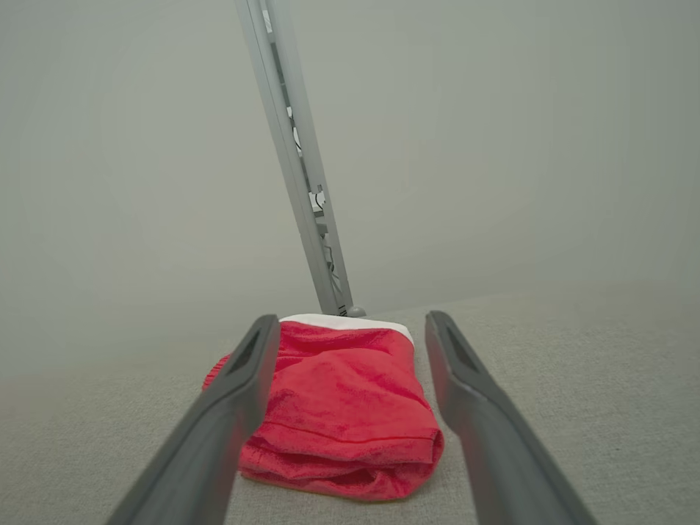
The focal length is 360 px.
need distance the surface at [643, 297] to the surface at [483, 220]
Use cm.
approx 35.1 cm
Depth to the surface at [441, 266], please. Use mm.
Its depth is about 685 mm.
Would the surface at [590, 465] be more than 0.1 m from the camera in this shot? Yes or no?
Yes
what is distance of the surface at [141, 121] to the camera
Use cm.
Looks like 60.8 cm.
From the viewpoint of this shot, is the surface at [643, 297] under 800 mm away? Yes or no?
Yes
